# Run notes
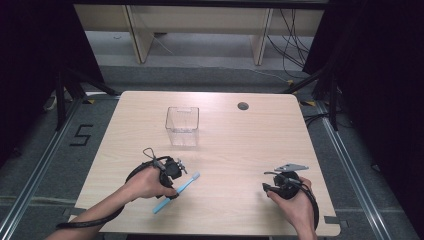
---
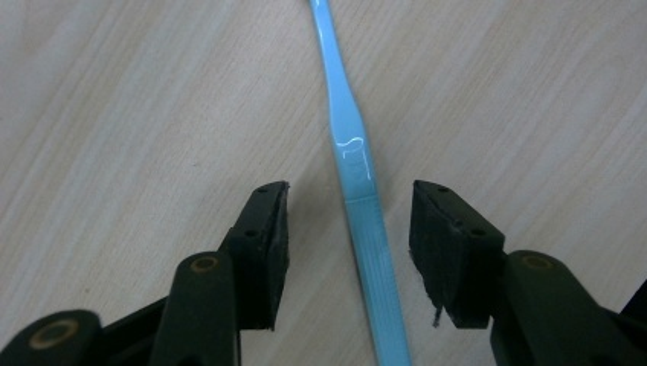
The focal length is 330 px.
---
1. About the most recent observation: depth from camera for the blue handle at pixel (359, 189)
Looks like 121 millimetres.
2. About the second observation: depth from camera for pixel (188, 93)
I'd estimate 122 millimetres.
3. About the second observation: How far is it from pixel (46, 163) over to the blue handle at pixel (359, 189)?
It's about 118 millimetres.
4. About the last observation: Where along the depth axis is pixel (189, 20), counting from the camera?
Somewhere near 118 millimetres.
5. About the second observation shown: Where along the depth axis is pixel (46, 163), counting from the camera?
Roughly 124 millimetres from the viewpoint.
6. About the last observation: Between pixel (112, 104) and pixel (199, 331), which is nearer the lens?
That's pixel (199, 331).
